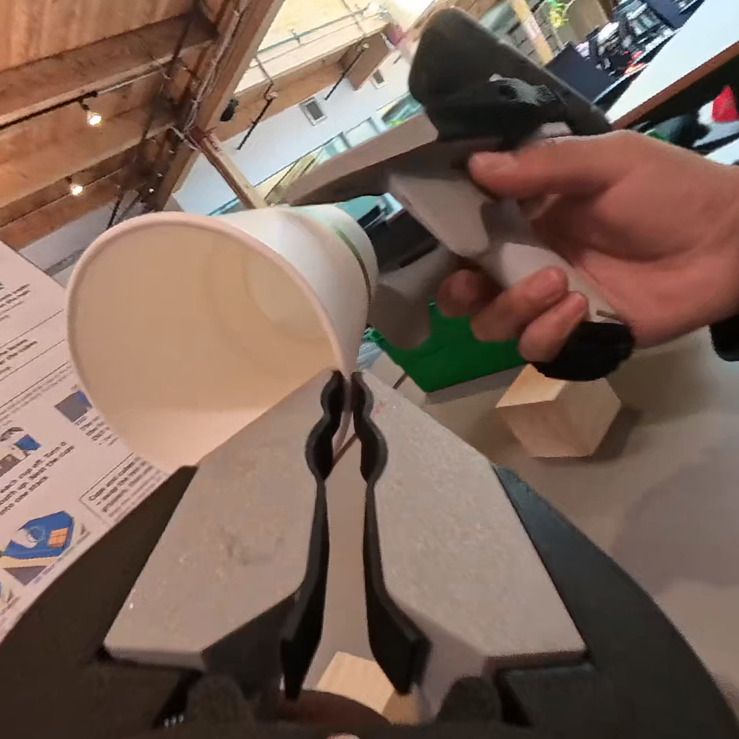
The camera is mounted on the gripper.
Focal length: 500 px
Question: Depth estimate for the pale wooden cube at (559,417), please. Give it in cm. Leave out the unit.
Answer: 32.8

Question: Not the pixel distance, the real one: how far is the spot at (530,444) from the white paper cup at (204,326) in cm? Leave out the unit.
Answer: 27.3

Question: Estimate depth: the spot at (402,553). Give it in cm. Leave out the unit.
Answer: 7.6

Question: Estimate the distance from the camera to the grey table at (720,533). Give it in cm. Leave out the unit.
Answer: 23.0

